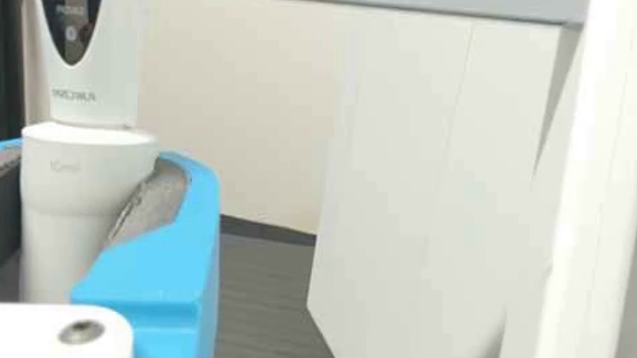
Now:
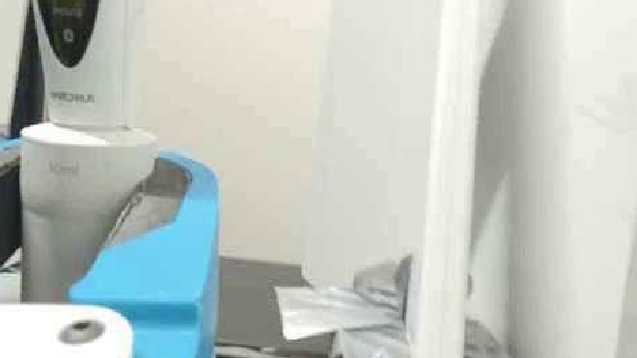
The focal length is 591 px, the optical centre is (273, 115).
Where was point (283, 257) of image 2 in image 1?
[292, 195]
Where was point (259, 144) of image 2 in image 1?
[266, 74]
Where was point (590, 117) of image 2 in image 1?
out of view
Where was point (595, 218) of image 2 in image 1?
out of view
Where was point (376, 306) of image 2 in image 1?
out of view
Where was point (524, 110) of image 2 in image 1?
out of view
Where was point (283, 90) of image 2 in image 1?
[295, 13]
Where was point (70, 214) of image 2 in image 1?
moved
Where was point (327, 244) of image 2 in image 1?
[340, 296]
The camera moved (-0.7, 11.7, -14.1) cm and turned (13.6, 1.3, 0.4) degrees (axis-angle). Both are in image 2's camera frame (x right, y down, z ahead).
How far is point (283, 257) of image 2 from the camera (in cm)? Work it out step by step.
In image 1: (292, 195)
Lens distortion: small
Corrected for the turn = (292, 195) rotated by (-13.6, -1.3, -0.4) degrees = (280, 345)
Disparity in y = 345 - 257 = 88 px
Pixels from centre = 345 - 115 = 230 px
Depth = (focal length * move down - pixels from centre * move ahead) / disparity = (591 * 11.7 - 230 * (-14.1)) / 88 = (6914.7 - (-3243)) / 88 = 10157.7 / 88 = 115.4 cm
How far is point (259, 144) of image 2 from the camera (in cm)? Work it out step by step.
In image 1: (266, 74)
Lens distortion: small
Corrected for the turn = (266, 74) rotated by (-13.6, -1.3, -0.4) degrees = (253, 215)
Disparity in y = 215 - 144 = 71 px
Pixels from centre = 215 - 115 = 100 px
Depth = (focal length * move down - pixels from centre * move ahead) / disparity = (591 * 11.7 - 100 * (-14.1)) / 71 = (6914.7 - (-1410)) / 71 = 8324.7 / 71 = 117.2 cm
